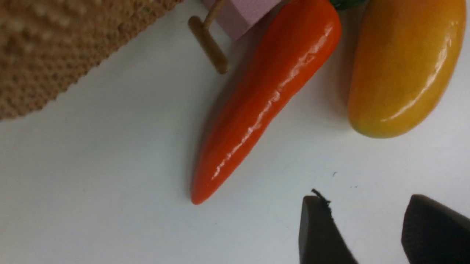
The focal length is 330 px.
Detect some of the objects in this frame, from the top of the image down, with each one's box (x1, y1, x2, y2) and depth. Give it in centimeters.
1. yellow mango: [348, 0, 466, 138], 20.3 cm
2. brown woven basket: [0, 0, 182, 120], 13.2 cm
3. pink block: [203, 0, 281, 40], 20.3 cm
4. red carrot: [192, 0, 341, 205], 19.9 cm
5. brown wooden toggle: [188, 0, 229, 74], 18.2 cm

